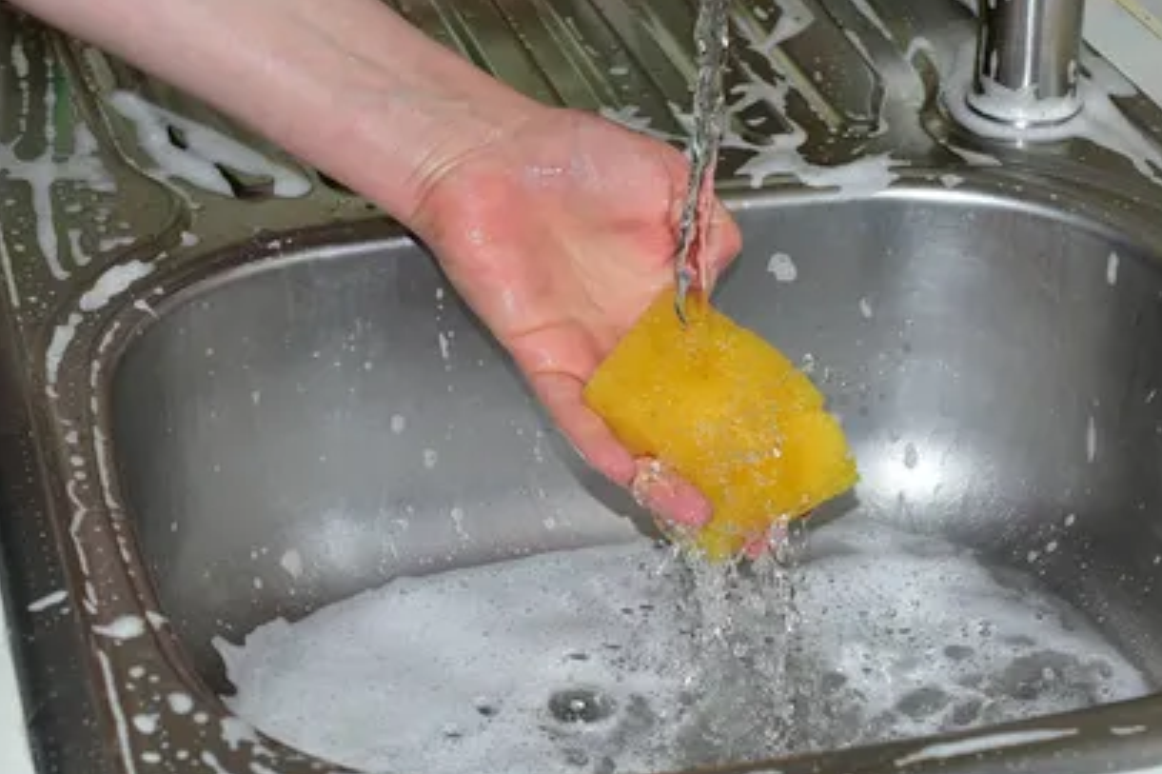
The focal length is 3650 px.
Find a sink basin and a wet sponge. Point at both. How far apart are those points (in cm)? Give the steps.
Sink basin: pixel (923, 389), depth ≈ 122.3 cm
Wet sponge: pixel (723, 421), depth ≈ 106.6 cm
Difference across the image ≈ 7.0 cm
Depth difference = 122.3 - 106.6 = 15.7 cm
Distance = sqrt(difference across the image^2 + depth difference^2) = sqrt(7.0^2 + 15.7^2) = 17.2 cm
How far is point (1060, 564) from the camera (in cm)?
118.6
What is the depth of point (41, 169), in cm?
119.3
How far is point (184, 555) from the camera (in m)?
1.14
